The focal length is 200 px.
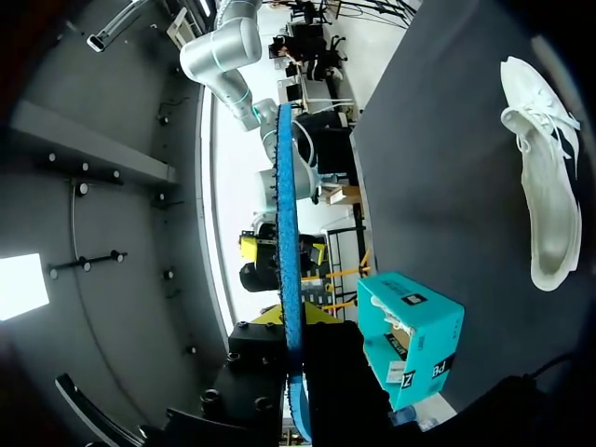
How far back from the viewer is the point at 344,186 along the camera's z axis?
250.3cm

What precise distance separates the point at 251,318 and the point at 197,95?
14.251 ft

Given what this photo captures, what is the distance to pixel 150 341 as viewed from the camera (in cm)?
183.2

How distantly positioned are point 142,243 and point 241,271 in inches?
62.67

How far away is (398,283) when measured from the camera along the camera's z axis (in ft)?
1.781

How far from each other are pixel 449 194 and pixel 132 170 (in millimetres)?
2813

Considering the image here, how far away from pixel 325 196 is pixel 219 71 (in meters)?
2.977

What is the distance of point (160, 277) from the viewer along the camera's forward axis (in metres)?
2.501

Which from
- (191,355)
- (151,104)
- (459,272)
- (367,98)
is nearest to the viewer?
(459,272)

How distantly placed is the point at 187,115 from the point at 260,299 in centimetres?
369.9

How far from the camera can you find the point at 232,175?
10.634 ft

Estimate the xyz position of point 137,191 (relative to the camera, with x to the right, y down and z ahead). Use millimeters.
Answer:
(-2298, -535, 2125)

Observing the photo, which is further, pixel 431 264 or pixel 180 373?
pixel 180 373

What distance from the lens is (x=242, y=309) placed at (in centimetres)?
333.1

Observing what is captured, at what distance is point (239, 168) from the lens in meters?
3.235

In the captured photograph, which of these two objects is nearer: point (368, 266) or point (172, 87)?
point (368, 266)

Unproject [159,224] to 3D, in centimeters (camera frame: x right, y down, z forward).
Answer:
(-223.9, -5.7, 267.0)

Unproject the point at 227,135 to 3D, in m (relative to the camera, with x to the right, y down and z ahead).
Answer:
(-1.275, -1.729, 3.218)

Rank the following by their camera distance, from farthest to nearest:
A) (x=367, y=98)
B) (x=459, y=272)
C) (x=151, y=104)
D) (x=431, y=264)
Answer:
(x=151, y=104) → (x=367, y=98) → (x=431, y=264) → (x=459, y=272)

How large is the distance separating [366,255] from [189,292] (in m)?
2.990

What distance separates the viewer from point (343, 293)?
325.7 cm

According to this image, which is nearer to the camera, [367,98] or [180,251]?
[367,98]

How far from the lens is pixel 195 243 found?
9.724ft
